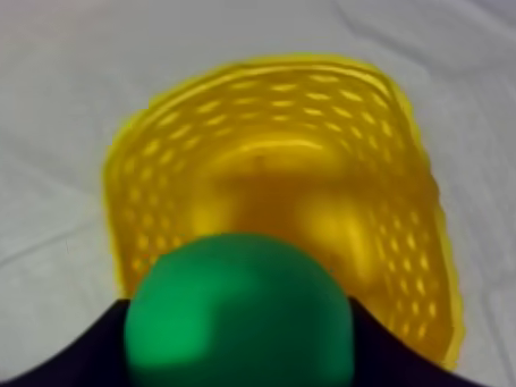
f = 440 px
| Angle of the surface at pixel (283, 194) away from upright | 90° |
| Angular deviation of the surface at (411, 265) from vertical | 13° |
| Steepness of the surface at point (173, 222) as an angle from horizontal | 76° |
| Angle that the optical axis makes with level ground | 78° |
